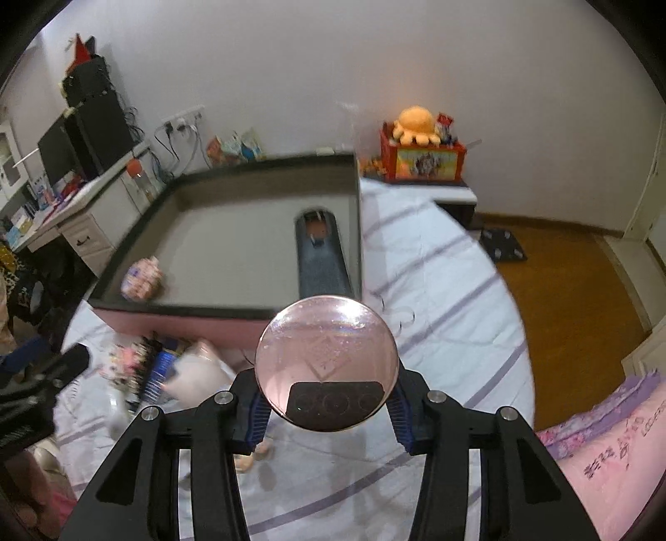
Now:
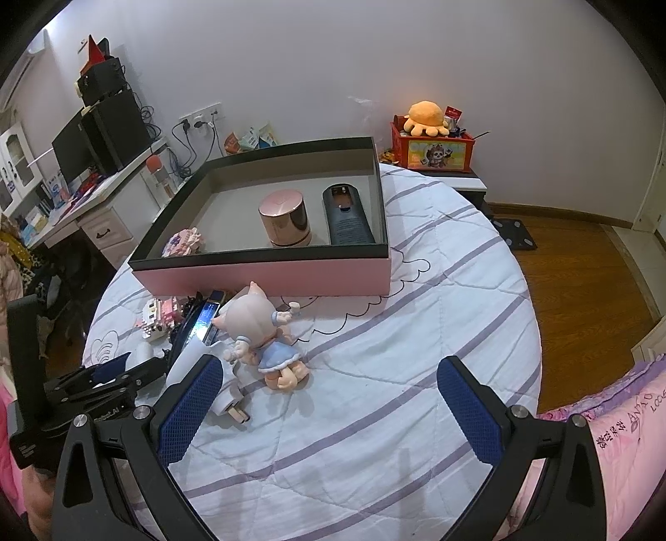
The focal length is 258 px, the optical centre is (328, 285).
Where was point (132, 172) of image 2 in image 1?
[113, 178]
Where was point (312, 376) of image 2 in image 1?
[274, 448]
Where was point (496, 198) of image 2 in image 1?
[487, 208]
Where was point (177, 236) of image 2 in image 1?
[137, 267]
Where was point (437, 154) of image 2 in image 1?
[427, 164]
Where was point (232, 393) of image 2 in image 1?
[190, 462]
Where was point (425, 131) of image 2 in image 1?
[415, 140]
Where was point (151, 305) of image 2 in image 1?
[111, 353]
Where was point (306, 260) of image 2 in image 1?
[263, 322]
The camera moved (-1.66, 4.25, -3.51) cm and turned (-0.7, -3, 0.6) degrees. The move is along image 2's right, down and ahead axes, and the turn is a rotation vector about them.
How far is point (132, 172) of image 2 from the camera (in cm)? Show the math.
Match in image 1: (113, 178)
Lens distortion: too large to triangulate
Depth ≈ 83.2 cm
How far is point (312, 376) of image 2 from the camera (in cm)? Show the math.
Match in image 1: (274, 448)
Lens distortion: too large to triangulate
Depth ≈ 18.9 cm
